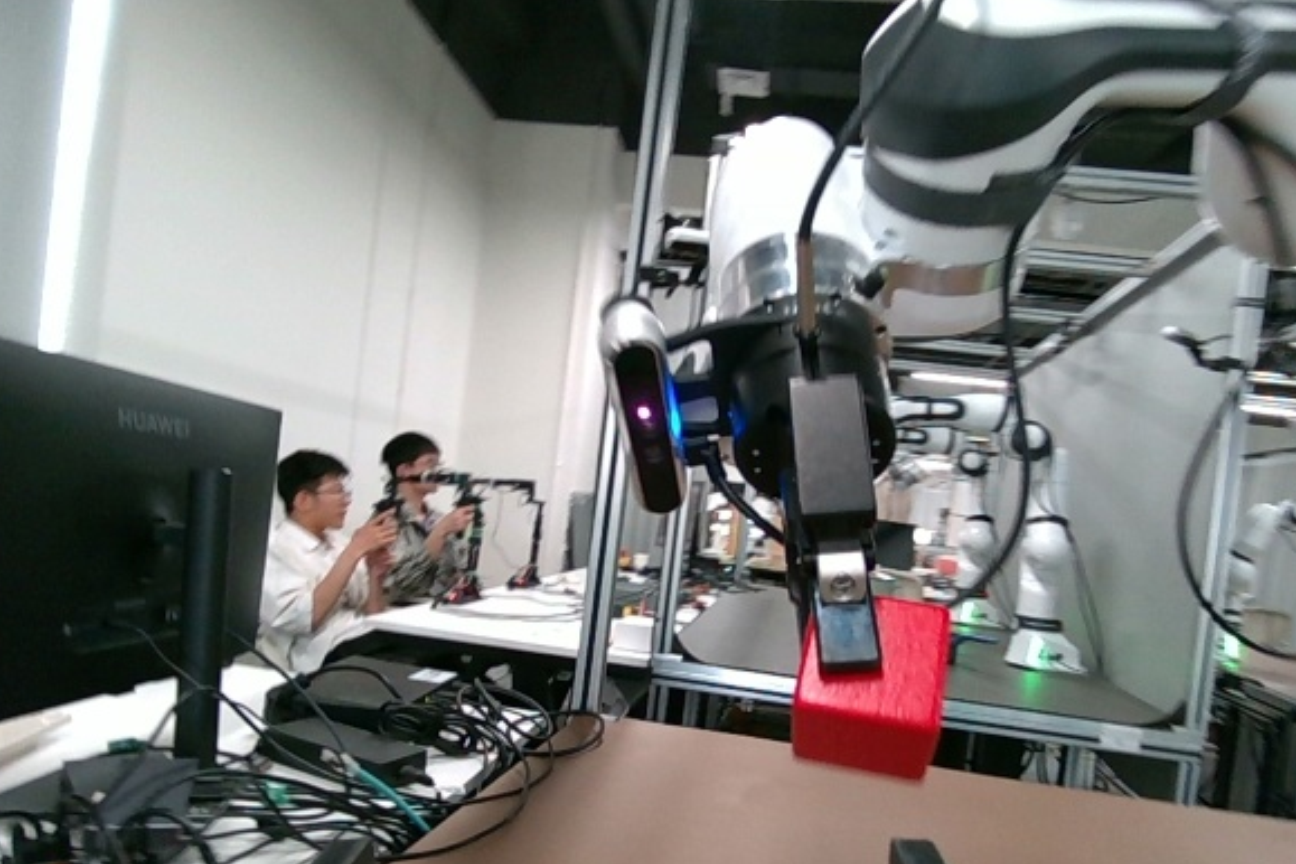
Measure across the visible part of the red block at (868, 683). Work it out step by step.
Real size ≈ 6.1 cm
Opposite edges: (799, 673), (943, 694)
Size in the image = √((943 − 799)² + (694 − 673)²) = 146 px
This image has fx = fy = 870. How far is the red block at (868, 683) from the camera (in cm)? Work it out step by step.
Distance from the camera = focal length × real size ÷ size in the image = 870 × 6.1 ÷ 146 = 36.3 cm
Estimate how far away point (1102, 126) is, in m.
0.410
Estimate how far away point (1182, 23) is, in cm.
38.4
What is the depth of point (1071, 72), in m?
0.384
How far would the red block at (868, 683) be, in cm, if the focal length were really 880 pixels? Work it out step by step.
Distance from the camera = focal length × real size ÷ size in the image = 880 × 6.1 ÷ 146 = 36.8 cm
